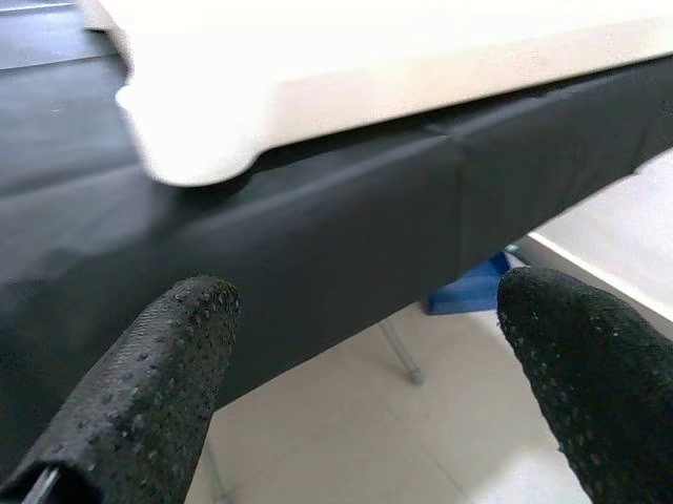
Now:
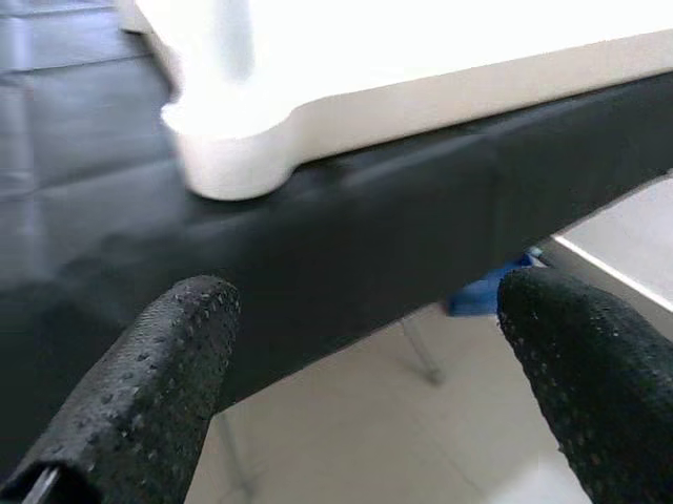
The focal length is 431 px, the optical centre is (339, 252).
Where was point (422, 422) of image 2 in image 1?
[404, 423]
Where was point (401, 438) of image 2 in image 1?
[383, 440]
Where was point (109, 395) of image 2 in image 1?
on the gripper
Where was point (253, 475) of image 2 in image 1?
[234, 485]
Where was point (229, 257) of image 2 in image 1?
[192, 247]
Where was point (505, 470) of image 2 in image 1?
[488, 467]
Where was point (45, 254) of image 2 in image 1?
out of view
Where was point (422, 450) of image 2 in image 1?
[405, 452]
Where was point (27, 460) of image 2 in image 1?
on the gripper
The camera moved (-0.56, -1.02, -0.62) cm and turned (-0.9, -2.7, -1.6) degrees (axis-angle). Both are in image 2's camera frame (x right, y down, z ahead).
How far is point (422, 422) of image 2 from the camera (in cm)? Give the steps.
Match in image 1: (404, 423)
Lens distortion: small
Without the rotation = (404, 423) rotated by (0.9, 2.7, 1.6) degrees = (420, 419)
Disparity in y = 419 - 422 = -3 px, too small to triangulate
Estimated depth ~ 86.2 cm
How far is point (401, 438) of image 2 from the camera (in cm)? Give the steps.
Match in image 1: (383, 440)
Lens distortion: small
Without the rotation = (383, 440) rotated by (0.9, 2.7, 1.6) degrees = (398, 434)
Disparity in y = 434 - 438 = -4 px, too small to triangulate
Estimated depth ~ 84.1 cm
